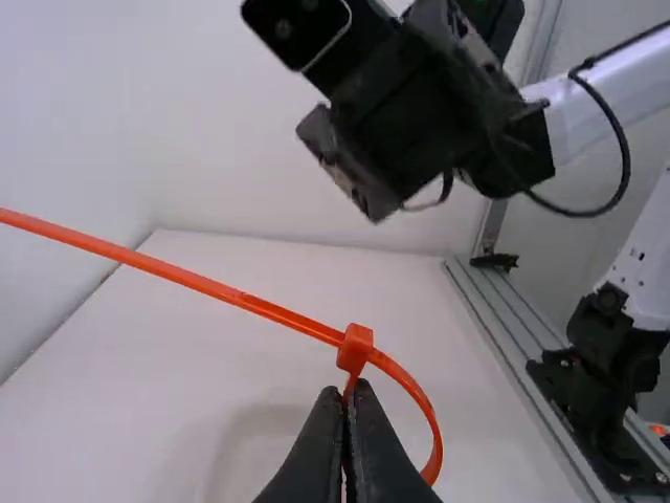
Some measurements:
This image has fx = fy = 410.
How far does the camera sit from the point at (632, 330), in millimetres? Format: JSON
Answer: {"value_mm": 415}
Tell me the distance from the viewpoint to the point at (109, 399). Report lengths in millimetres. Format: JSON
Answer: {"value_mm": 482}
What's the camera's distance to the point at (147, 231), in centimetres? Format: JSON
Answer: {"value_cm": 93.9}
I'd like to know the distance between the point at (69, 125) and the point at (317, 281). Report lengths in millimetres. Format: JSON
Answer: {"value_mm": 489}
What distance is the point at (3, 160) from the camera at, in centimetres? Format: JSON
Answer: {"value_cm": 48.0}
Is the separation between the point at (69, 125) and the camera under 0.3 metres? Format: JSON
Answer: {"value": false}
